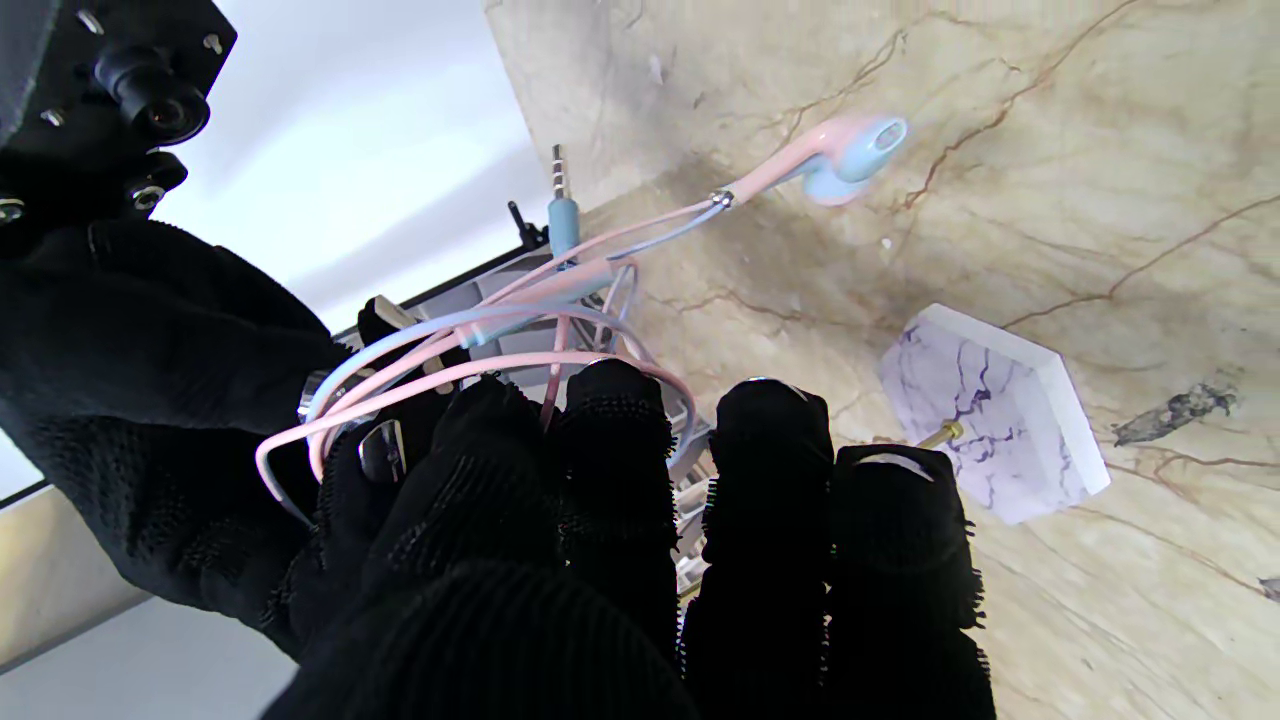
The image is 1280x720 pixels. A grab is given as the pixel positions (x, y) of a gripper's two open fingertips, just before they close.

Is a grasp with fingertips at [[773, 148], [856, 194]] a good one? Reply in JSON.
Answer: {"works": false, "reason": "finger_hits_object"}

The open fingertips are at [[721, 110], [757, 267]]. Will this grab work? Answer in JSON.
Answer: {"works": true}

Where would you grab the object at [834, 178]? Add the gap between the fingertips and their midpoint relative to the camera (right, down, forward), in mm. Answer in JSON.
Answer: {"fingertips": [[764, 129], [800, 212]], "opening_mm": 29, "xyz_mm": [52, -68, 179]}

